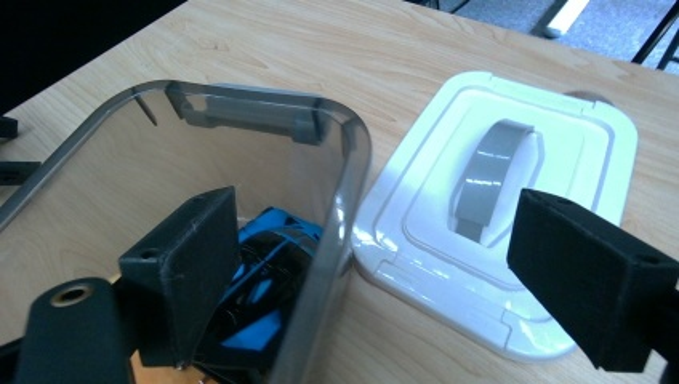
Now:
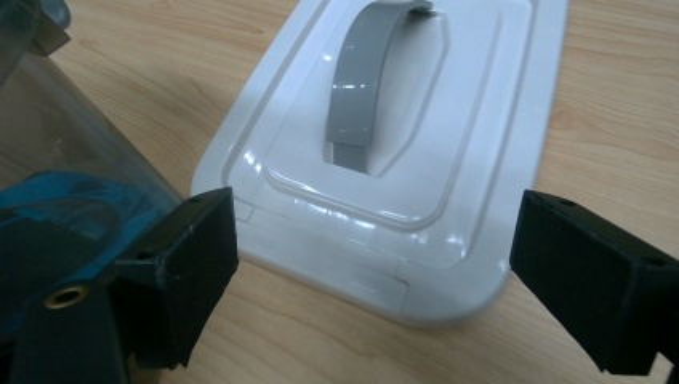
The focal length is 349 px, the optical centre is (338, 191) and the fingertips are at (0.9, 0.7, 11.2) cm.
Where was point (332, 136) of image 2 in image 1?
[459, 214]
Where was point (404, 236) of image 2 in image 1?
[507, 293]
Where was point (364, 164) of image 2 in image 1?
[479, 236]
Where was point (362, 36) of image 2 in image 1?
[492, 146]
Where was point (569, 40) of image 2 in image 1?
[637, 167]
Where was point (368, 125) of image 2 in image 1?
[489, 211]
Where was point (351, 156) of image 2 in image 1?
[471, 229]
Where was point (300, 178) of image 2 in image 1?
[430, 238]
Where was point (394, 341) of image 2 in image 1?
[495, 367]
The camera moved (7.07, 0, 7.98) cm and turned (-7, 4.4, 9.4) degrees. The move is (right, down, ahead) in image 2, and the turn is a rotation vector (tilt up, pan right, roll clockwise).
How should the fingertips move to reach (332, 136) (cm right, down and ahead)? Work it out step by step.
Same point in image 1: (459, 214)
Lens distortion: small
Corrected for the turn = (459, 214) rotated by (7, -4.4, -9.4) degrees = (429, 154)
Disparity in x = 429 − 332 = 97 px
Pixels from centre = 429 − 338 = 91 px
Depth = (focal length × move right − pixels from centre × move ahead) / disparity = (349 × 7.07 − 91 × 7.98) / 97 = (2467.43 − 726.18) / 97 = 1741.25 / 97 = 18.0 cm
Right of the camera = (x − centre x) × depth / focal length = (332 − 338) × 18.0 / 349 = -0.3 cm
Down from the camera = (y − centre y) × depth / focal length = (136 − 191) × 18.0 / 349 = -2.8 cm
From the fingertips = (right, down, depth) − fingertips = (-0.3, -2.8, 18.0) − (0.9, 0.7, 11.2) = (-1.2, -3.5, 6.8) cm
Between the fingers? no
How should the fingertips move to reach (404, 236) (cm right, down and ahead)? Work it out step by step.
Same point in image 1: (507, 293)
Lens distortion: small
Corrected for the turn = (507, 293) rotated by (7, -4.4, -9.4) degrees = (482, 221)
Disparity in x = 482 − 404 = 78 px
Pixels from centre = 482 − 338 = 144 px
Depth = (focal length × move right − pixels from centre × move ahead) / disparity = (349 × 7.07 − 144 × 7.98) / 78 = (2467.43 − 1149.12) / 78 = 1318.31 / 78 = 16.9 cm
Right of the camera = (x − centre x) × depth / focal length = (404 − 338) × 16.9 / 349 = 3.2 cm
Down from the camera = (y − centre y) × depth / focal length = (236 − 191) × 16.9 / 349 = 2.2 cm
From the fingertips = (right, down, depth) − fingertips = (3.2, 2.2, 16.9) − (0.9, 0.7, 11.2) = (2.3, 1.5, 5.7) cm
Between the fingers? no
